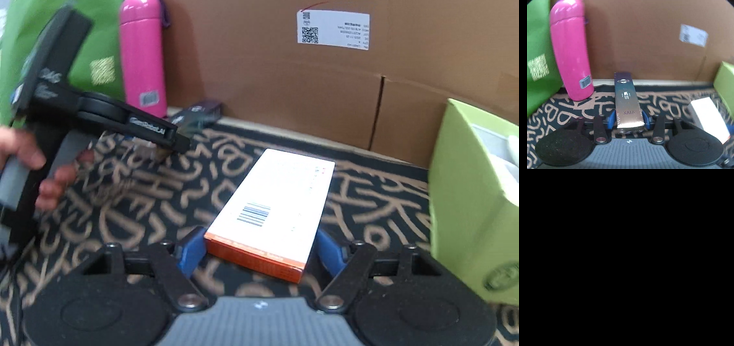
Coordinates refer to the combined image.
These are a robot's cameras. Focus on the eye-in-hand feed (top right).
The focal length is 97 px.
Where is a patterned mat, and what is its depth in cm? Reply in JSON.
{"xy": [566, 114], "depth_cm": 15.0}
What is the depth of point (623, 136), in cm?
13.2
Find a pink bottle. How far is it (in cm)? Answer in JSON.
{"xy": [571, 52], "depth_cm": 12.5}
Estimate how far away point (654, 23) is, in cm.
15.2
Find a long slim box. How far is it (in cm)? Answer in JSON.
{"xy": [626, 101], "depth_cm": 15.7}
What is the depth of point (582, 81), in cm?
16.1
